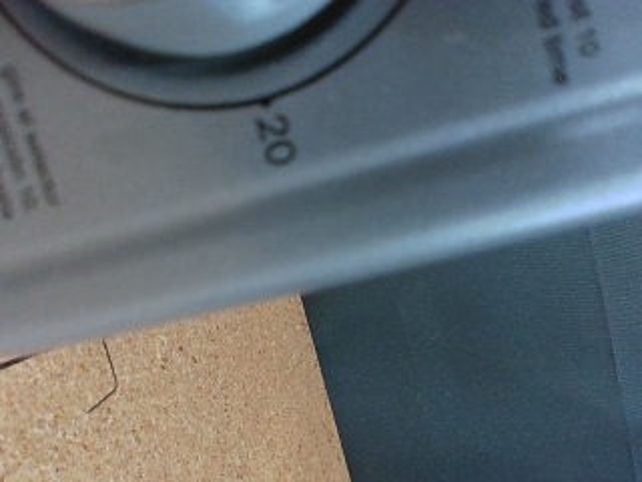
Operator: Looking at this photo, is point x=388, y=452 or point x=536, y=173 farther from where the picture was taken? Format: JSON
Robot: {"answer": "point x=388, y=452"}
Operator: Camera distance of point x=322, y=227? Use cm. No need to be exact. Format: JSON
Robot: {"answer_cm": 5}
Operator: How far is point x=452, y=370 from where the picture was taken? Use cm. No need to be exact. Format: JSON
Robot: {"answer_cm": 42}
